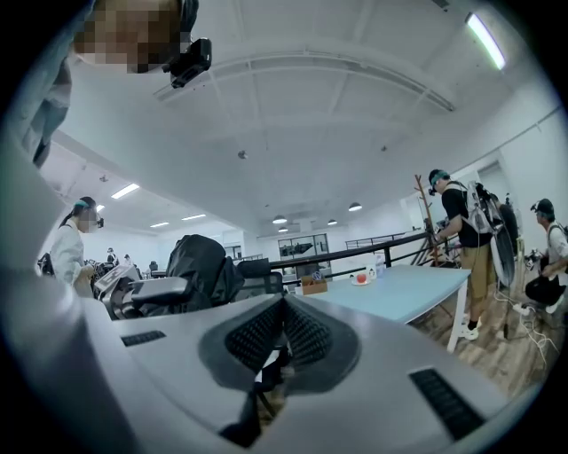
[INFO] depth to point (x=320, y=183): 4.59 metres
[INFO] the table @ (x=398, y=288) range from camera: 0.66 metres
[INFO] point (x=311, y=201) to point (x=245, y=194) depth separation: 1.51 metres
